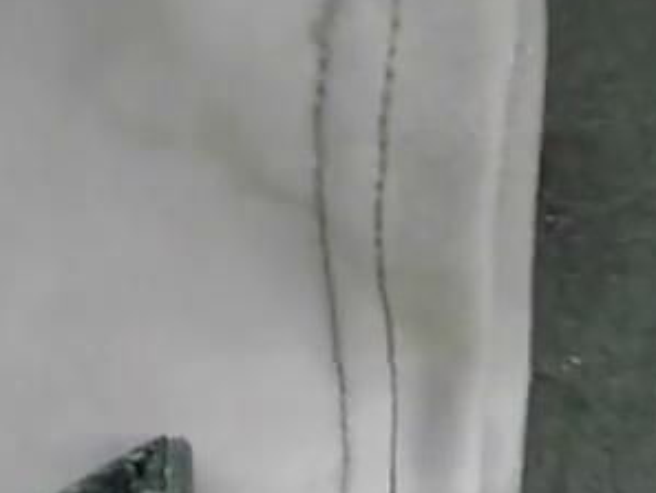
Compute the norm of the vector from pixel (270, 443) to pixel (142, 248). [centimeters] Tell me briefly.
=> Straight line: 3.6cm.
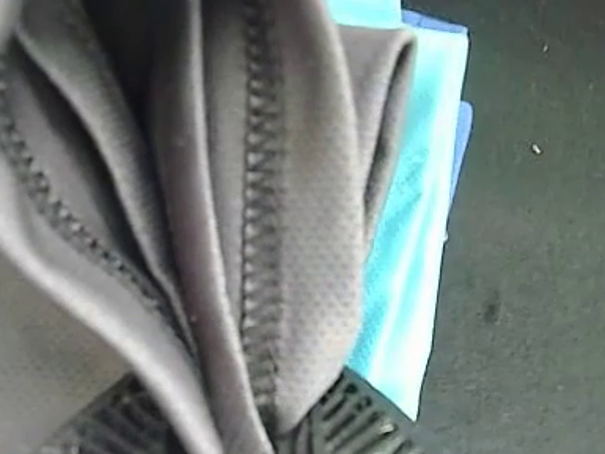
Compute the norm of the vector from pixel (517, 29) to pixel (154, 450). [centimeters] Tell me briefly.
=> Straight line: 22.3cm.
